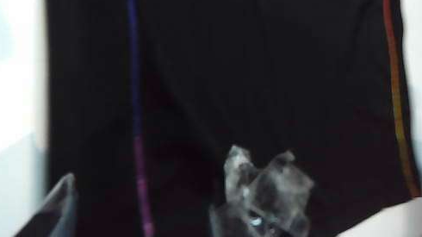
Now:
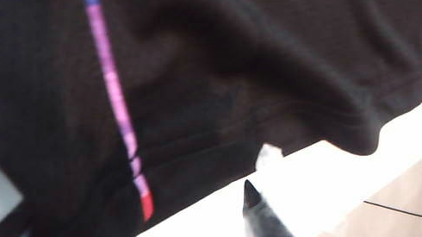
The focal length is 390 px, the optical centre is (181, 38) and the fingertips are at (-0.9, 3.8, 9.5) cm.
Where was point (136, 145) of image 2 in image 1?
[151, 232]
